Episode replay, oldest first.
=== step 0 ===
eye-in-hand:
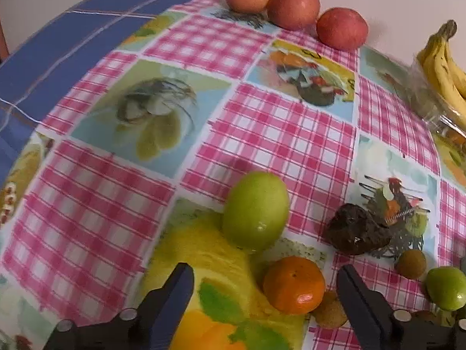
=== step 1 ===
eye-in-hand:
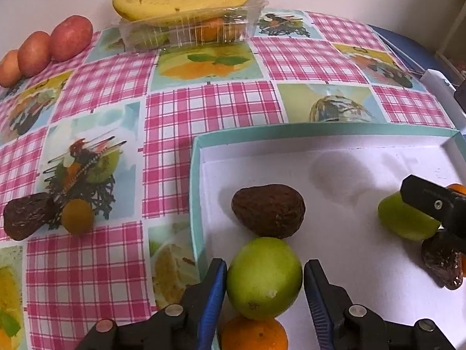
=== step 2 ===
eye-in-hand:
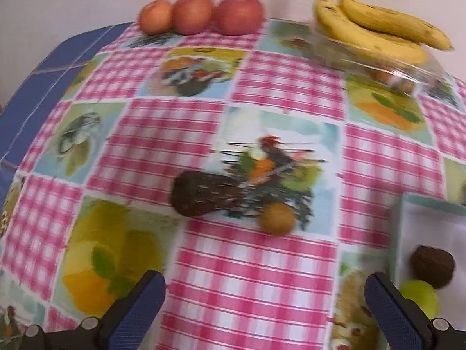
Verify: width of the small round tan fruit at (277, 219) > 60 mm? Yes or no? no
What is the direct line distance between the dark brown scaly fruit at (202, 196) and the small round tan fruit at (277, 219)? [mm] 58 mm
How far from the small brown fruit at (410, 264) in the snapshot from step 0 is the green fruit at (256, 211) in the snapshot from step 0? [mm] 134 mm
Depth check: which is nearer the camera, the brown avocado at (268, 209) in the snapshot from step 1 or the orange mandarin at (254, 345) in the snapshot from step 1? the orange mandarin
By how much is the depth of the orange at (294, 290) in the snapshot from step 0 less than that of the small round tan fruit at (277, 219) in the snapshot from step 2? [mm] 46 mm
